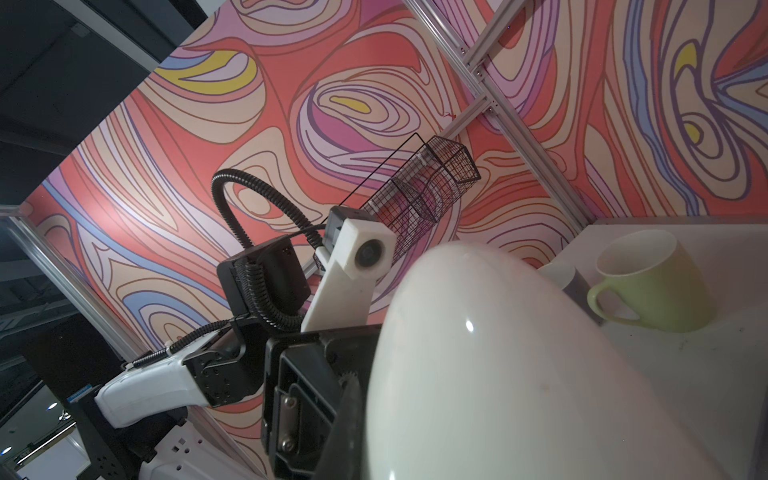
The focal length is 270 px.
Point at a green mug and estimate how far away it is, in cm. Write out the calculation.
Pixel: (649, 271)
Edges: (647, 327), (664, 230)
Size in the image = √((664 − 647)² + (327 − 230)²) = 98 px
Real size ≈ 12.0 cm
Distance = focal length × real size ÷ size in the image = 270 × 12.0 ÷ 98 = 33.1 cm
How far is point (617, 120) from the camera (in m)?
0.475
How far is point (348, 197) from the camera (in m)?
0.658
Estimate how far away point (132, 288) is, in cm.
66.1
